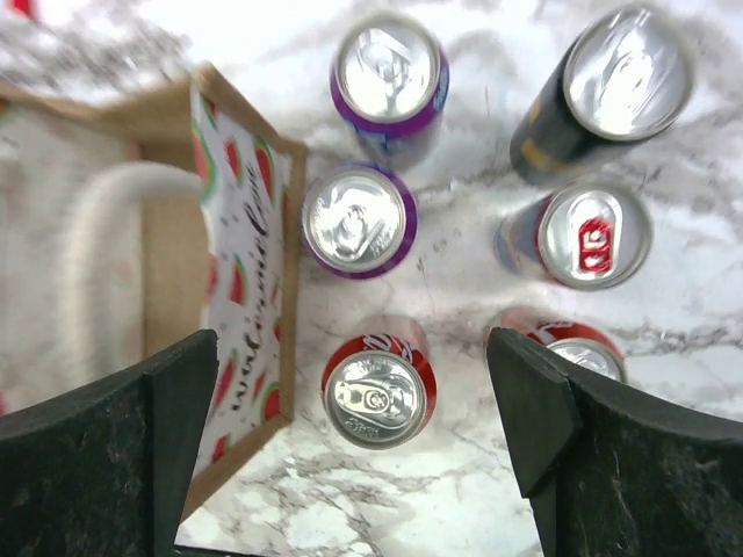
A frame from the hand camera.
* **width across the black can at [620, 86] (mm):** 50
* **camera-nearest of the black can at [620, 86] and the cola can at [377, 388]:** black can
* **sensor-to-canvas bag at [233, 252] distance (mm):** 233
